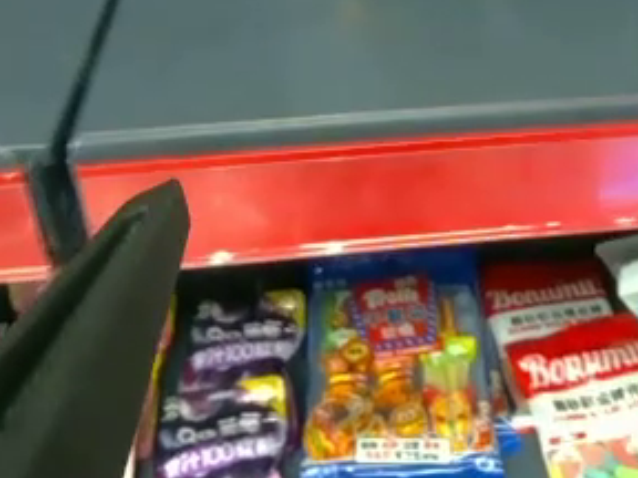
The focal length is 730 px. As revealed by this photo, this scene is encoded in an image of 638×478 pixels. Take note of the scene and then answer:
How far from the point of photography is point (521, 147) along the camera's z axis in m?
0.254

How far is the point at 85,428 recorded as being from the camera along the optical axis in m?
0.089

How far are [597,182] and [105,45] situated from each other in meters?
0.207

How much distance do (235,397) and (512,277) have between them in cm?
28.9

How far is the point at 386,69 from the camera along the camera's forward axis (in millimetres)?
283

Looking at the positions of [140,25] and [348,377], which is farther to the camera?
[348,377]

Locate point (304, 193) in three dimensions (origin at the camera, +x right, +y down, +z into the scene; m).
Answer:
(-0.004, -0.016, 0.263)

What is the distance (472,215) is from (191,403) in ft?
1.474

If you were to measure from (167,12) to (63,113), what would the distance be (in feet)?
0.255

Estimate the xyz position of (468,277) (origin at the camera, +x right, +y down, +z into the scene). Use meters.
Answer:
(0.145, 0.038, 0.688)

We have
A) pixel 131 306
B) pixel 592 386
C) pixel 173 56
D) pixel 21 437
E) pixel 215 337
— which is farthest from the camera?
pixel 215 337

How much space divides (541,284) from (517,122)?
47.2 centimetres

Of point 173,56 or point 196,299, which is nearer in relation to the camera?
point 173,56

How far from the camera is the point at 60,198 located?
277 mm

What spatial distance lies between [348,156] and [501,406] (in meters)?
0.423

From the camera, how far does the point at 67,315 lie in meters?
0.099

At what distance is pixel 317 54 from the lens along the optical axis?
0.295 metres

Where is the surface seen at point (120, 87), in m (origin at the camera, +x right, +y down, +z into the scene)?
(-0.074, -0.058, 0.290)

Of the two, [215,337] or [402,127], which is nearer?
[402,127]

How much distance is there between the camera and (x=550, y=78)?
0.267 m

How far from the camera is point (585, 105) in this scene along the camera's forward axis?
10.02 inches

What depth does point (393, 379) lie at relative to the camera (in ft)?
2.025

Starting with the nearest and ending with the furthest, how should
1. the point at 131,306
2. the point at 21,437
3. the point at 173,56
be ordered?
the point at 21,437
the point at 131,306
the point at 173,56
